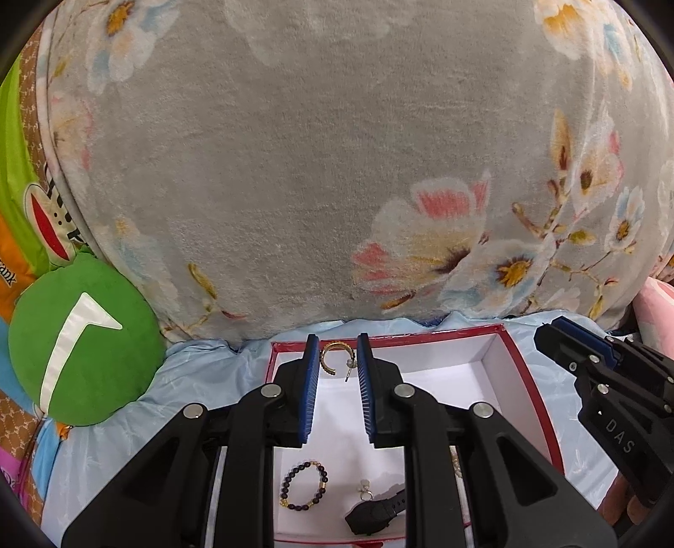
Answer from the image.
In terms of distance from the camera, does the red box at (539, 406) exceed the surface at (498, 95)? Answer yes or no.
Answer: yes
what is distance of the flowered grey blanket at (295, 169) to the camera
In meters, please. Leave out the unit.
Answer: 0.251
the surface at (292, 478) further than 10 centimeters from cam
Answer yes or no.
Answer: yes
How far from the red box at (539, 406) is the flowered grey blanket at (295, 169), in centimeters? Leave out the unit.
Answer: 39.8
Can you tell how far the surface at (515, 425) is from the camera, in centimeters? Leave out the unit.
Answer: 24.9
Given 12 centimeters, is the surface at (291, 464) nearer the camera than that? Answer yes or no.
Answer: no
